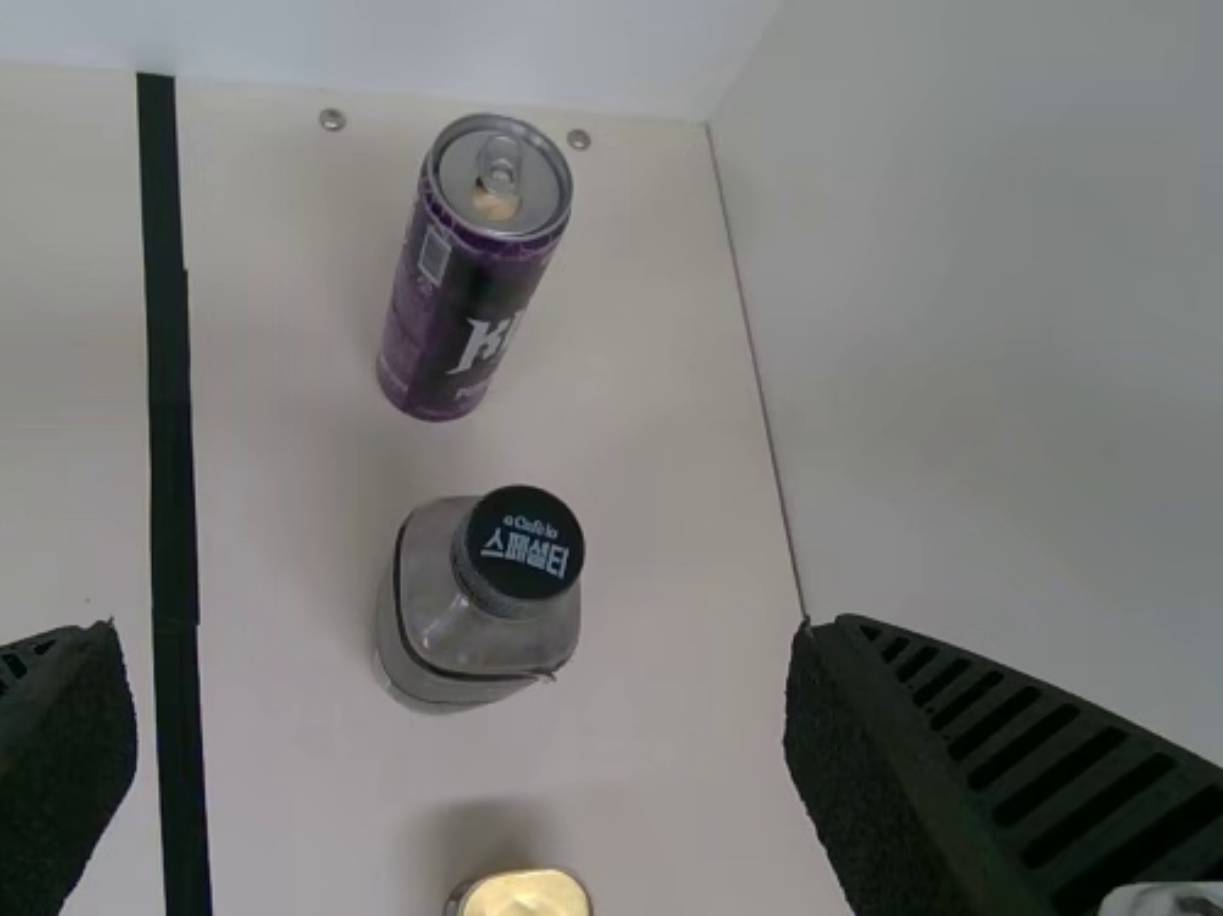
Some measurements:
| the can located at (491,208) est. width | 57 mm |
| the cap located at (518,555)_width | 41 mm |
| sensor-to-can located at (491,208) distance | 346 mm |
